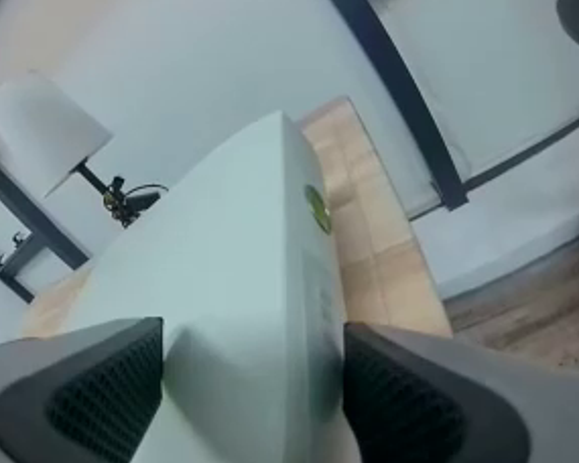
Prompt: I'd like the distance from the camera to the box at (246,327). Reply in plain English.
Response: Somewhere near 9.7cm.

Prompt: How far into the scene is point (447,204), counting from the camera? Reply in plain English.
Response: About 99.5cm from the camera.

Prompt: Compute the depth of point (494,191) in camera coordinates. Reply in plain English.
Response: Approximately 92.9cm.

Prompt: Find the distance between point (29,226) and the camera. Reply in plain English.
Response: About 122.1cm.

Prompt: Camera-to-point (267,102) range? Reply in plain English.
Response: It's about 84.4cm away.

